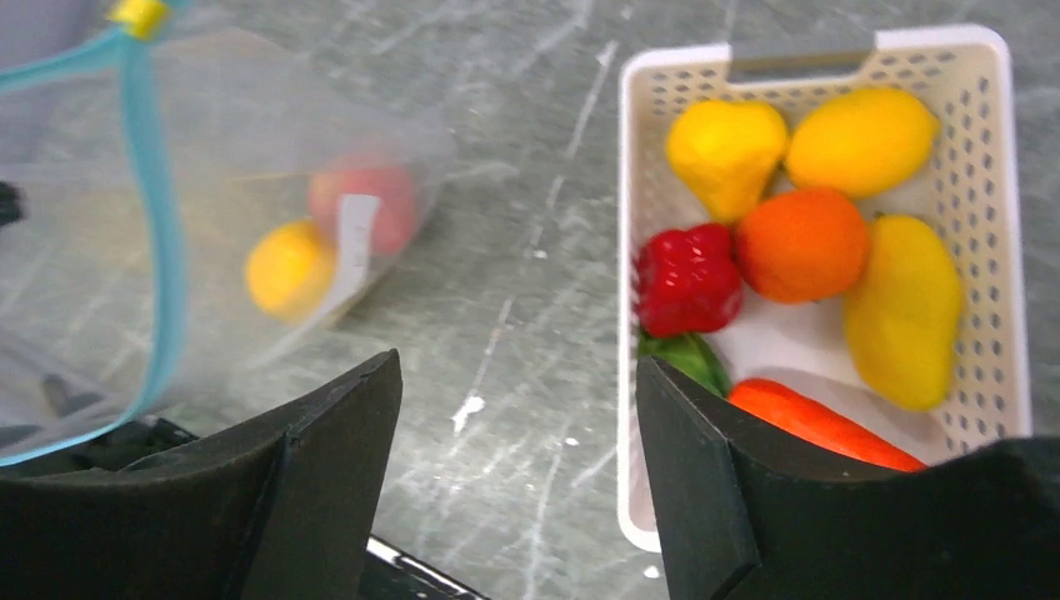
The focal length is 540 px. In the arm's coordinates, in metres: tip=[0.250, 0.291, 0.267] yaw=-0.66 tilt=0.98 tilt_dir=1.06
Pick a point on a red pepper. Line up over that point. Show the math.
Red pepper: at (690, 288)
Going straight down, the gripper lands at: (610, 356)
Offset right in the image ≈ 0.054 m
Offset up in the image ≈ 0.039 m
Image right, in the arm's axes = (cos(yaw), sin(yaw)) = (cos(-0.66), sin(-0.66)) = (0.790, -0.613)
Image up, in the arm's axes = (-sin(yaw), cos(yaw)) = (0.613, 0.790)
Move = offset right × image right + offset up × image up = 0.054 × (0.790, -0.613) + 0.039 × (0.613, 0.790) = (0.067, -0.002) m
New position = tip + move = (0.250, 0.291) + (0.067, -0.002) = (0.317, 0.289) m
Distance to move = √(0.067² + (-0.002)²) = 0.067 m
Lined up before moving (within 0.02 m)? 0.067 ≥ 0.02, so no
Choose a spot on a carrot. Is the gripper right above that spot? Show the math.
Carrot: at (770, 400)
Going straight down, the gripper lands at: (610, 356)
Offset right in the image ≈ 0.103 m
Offset up in the image ≈ -0.027 m
Image right, in the arm's axes = (cos(yaw), sin(yaw)) = (cos(-0.66), sin(-0.66)) = (0.790, -0.613)
Image up, in the arm's axes = (-sin(yaw), cos(yaw)) = (0.613, 0.790)
Move = offset right × image right + offset up × image up = 0.103 × (0.790, -0.613) + (-0.027) × (0.613, 0.790) = (0.065, -0.084) m
New position = tip + move = (0.250, 0.291) + (0.065, -0.084) = (0.315, 0.207) m
Distance to move = √(0.065² + (-0.084)²) = 0.106 m
Lined up (within 0.02 m)? 0.106 ≥ 0.02, so no
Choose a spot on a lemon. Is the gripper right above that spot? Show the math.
Lemon: at (859, 150)
Going straight down, the gripper lands at: (610, 356)
Offset right in the image ≈ 0.157 m
Offset up in the image ≈ 0.124 m
Image right, in the arm's axes = (cos(yaw), sin(yaw)) = (cos(-0.66), sin(-0.66)) = (0.790, -0.613)
Image up, in the arm's axes = (-sin(yaw), cos(yaw)) = (0.613, 0.790)
Move = offset right × image right + offset up × image up = 0.157 × (0.790, -0.613) + 0.124 × (0.613, 0.790) = (0.200, 0.002) m
New position = tip + move = (0.250, 0.291) + (0.200, 0.002) = (0.450, 0.293) m
Distance to move = √(0.200² + 0.002²) = 0.200 m
Lined up (within 0.02 m)? 0.200 ≥ 0.02, so no
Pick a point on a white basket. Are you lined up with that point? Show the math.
White basket: at (781, 344)
Going straight down, the gripper lands at: (610, 356)
Offset right in the image ≈ 0.119 m
Offset up in the image ≈ 0.009 m
Image right, in the arm's axes = (cos(yaw), sin(yaw)) = (cos(-0.66), sin(-0.66)) = (0.790, -0.613)
Image up, in the arm's axes = (-sin(yaw), cos(yaw)) = (0.613, 0.790)
Move = offset right × image right + offset up × image up = 0.119 × (0.790, -0.613) + 0.009 × (0.613, 0.790) = (0.100, -0.066) m
New position = tip + move = (0.250, 0.291) + (0.100, -0.066) = (0.350, 0.225) m
Distance to move = √(0.100² + (-0.066)²) = 0.120 m
Lined up (within 0.02 m)? 0.120 ≥ 0.02, so no
